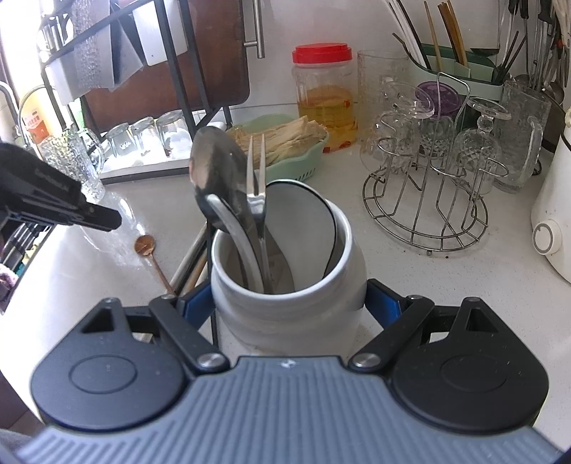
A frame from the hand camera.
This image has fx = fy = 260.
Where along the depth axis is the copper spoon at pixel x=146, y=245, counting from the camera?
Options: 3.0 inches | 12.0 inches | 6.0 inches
12.0 inches
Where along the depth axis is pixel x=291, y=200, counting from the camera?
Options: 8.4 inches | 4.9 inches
4.9 inches
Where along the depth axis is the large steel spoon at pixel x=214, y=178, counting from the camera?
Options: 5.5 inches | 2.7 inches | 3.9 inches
3.9 inches
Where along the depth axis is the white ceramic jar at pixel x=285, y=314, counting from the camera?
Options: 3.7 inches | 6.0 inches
3.7 inches
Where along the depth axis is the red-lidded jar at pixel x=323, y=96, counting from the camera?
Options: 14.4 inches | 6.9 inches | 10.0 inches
14.4 inches
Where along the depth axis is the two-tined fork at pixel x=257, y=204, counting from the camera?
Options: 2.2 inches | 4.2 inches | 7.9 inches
4.2 inches
